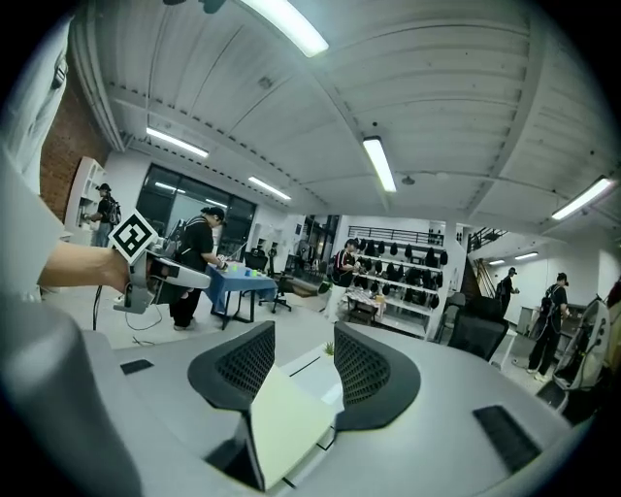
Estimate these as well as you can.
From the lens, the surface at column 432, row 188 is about 2157 millimeters away.
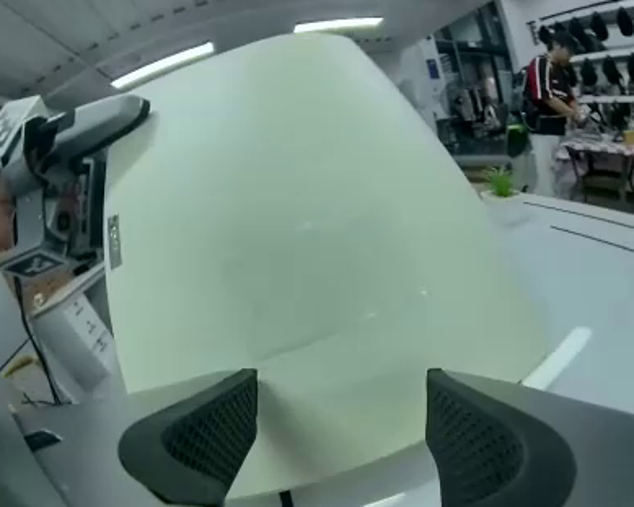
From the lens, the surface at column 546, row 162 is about 1492 millimeters away.
